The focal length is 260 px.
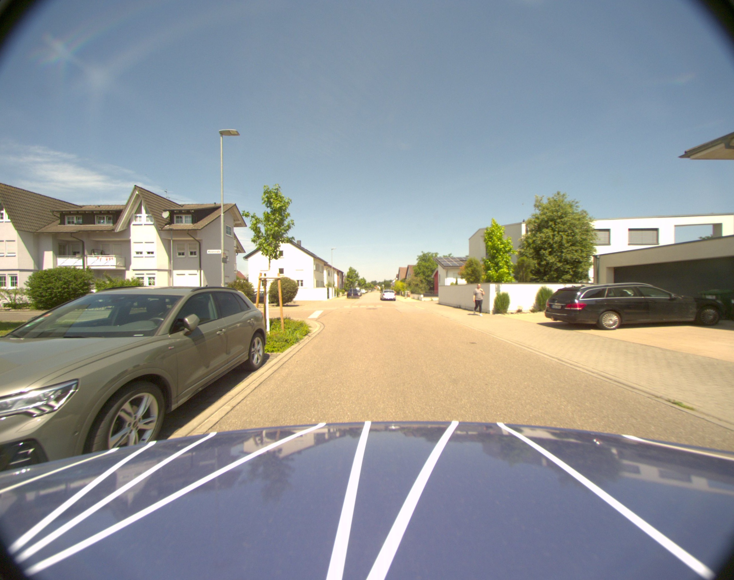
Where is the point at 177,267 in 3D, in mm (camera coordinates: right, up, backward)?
(-17848, 2396, -24067)

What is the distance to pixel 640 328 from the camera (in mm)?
8858

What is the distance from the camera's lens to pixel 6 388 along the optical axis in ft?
6.01

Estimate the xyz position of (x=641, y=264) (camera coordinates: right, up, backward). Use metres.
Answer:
(12.75, 1.34, -12.03)

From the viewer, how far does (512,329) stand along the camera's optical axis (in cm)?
1005

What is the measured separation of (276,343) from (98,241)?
29237 millimetres

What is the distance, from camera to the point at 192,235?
23.3 metres

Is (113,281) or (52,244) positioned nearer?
(113,281)

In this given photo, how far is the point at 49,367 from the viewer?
2.15 meters

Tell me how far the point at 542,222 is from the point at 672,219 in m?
11.3

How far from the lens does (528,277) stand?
581 inches

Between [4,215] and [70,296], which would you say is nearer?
[70,296]

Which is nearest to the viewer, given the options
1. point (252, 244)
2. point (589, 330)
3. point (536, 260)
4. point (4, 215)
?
point (252, 244)

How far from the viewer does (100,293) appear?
65.8 ft

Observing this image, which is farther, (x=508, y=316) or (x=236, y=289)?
(x=236, y=289)

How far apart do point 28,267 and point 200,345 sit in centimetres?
3335

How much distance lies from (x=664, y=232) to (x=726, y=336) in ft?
54.1

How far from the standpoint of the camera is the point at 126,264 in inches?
950

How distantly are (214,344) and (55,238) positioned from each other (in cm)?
3282

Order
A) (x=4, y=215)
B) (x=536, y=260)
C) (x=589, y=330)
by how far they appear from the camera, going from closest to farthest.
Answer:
1. (x=589, y=330)
2. (x=536, y=260)
3. (x=4, y=215)

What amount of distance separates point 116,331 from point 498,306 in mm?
14891

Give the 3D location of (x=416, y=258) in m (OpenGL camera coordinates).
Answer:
(11.39, 7.98, -60.66)

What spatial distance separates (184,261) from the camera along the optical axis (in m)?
24.0
